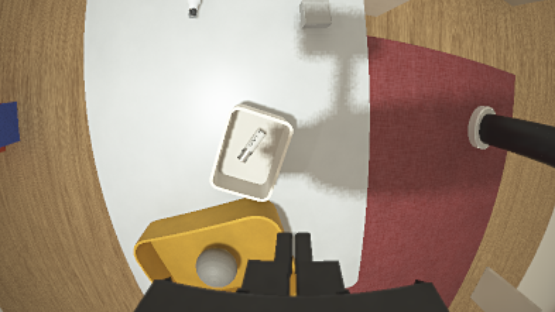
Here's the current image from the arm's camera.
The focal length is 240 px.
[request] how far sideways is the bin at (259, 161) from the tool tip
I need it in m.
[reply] left: 0.051 m
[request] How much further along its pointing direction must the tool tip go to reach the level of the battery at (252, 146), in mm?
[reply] around 202 mm
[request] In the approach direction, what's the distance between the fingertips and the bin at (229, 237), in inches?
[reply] around 8.0 in
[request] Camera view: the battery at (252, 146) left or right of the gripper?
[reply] left
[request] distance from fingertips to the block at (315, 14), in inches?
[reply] around 10.9 in
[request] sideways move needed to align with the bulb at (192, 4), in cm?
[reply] left: 13.7 cm
